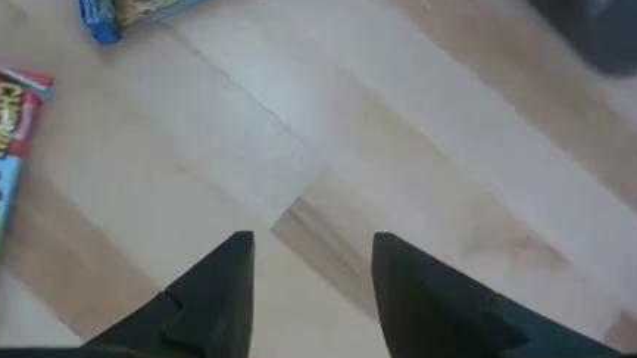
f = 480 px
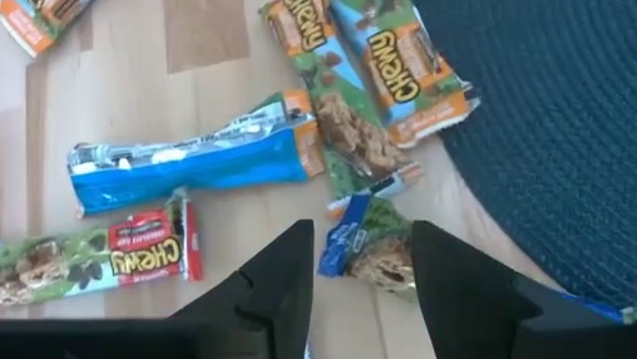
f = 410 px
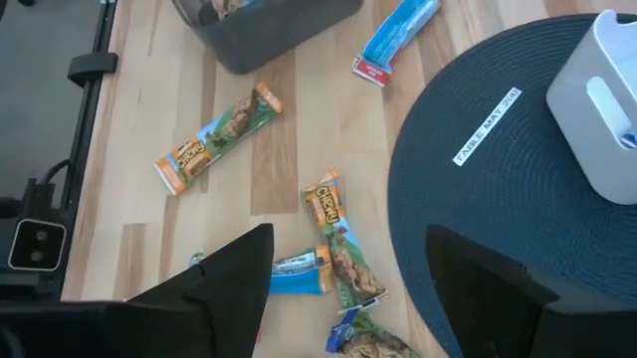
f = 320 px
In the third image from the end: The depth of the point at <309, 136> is 23.7 cm.
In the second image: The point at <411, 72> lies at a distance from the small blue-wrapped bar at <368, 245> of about 7.8 cm.
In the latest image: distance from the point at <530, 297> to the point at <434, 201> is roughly 23.6 cm
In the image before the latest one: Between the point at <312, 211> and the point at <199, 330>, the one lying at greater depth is the point at <312, 211>.
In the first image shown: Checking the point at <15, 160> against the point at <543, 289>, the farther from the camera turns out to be the point at <543, 289>.
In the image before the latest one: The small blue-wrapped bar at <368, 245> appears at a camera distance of 17.3 cm.
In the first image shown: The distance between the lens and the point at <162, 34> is 23.0 cm.
